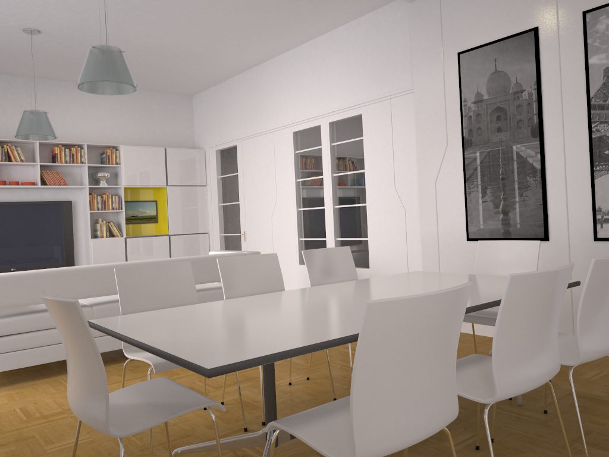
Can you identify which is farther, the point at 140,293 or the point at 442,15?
the point at 442,15

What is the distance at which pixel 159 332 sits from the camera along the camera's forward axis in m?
2.13

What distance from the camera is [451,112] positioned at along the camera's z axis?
5067mm

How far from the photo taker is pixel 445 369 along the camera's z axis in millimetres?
1687

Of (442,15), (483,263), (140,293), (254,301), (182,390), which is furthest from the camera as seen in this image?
(442,15)

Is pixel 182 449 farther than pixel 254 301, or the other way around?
pixel 254 301

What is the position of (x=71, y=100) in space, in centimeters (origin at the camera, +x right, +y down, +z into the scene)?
(-367, -184, 831)

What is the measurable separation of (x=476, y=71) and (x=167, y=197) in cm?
568

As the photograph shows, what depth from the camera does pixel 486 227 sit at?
480 centimetres

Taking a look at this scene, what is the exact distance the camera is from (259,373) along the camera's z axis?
400 centimetres

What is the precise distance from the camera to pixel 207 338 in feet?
6.52

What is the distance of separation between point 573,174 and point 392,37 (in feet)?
8.54

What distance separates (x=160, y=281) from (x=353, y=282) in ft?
4.05

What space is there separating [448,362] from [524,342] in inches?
17.5

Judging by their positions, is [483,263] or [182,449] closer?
[182,449]

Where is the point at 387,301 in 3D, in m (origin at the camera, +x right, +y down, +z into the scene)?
(0.22, 0.23, 1.42)

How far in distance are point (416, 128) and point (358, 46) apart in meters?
1.48

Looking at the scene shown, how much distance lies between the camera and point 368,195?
6.21 metres

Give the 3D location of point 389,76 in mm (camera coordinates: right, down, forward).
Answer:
(946, -1573, 5885)

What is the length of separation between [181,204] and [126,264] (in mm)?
4518

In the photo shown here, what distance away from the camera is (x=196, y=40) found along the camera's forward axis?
6.71 meters

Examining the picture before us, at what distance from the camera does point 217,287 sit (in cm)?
527

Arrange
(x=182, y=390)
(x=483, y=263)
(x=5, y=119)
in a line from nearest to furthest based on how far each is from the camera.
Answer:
(x=182, y=390) < (x=483, y=263) < (x=5, y=119)
